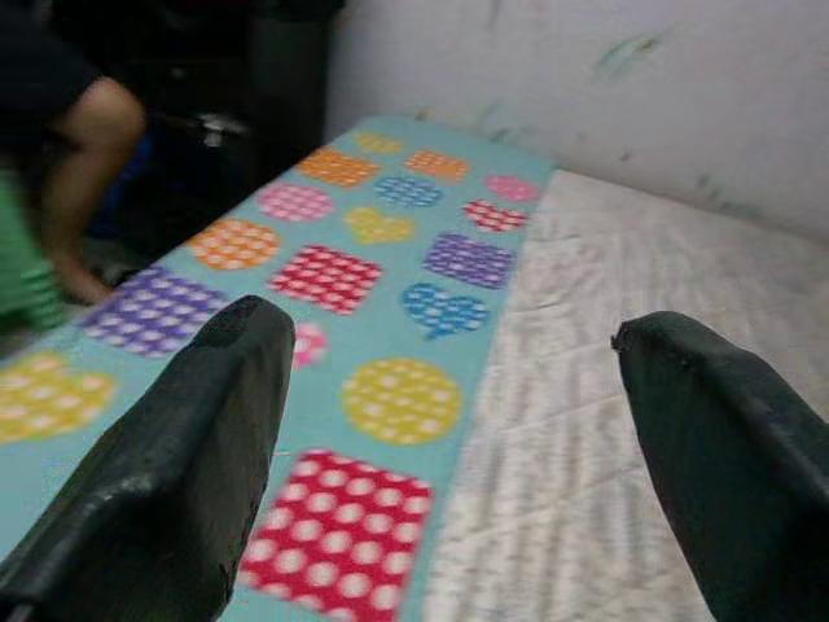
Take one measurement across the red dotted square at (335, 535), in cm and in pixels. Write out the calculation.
Real size ~ 13.3 cm
Edge pixels: (267, 513), (413, 562)
Size in the image = sqrt((413 - 267)**2 + (562 - 513)**2) = 154 px
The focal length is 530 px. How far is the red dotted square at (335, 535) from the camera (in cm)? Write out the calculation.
Distance from the camera = focal length * real size / size in the image = 530 * 13.3 / 154 = 45.8 cm
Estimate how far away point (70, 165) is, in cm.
97.8
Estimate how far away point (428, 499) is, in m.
0.50
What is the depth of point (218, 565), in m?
0.07
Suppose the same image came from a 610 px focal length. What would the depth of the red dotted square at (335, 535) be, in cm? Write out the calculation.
Distance from the camera = focal length * real size / size in the image = 610 * 13.3 / 154 = 52.7 cm
